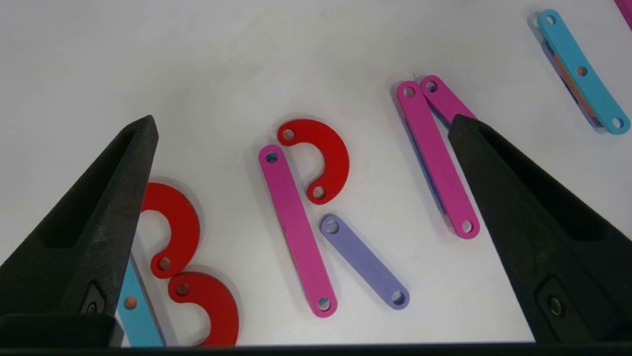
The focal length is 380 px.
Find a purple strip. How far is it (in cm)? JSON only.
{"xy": [365, 263], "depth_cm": 28.3}
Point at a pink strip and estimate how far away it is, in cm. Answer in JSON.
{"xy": [295, 226], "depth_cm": 27.8}
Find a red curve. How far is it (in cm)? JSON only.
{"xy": [337, 157], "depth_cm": 29.4}
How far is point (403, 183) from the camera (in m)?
0.30
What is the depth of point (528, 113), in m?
0.32
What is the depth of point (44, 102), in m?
0.29
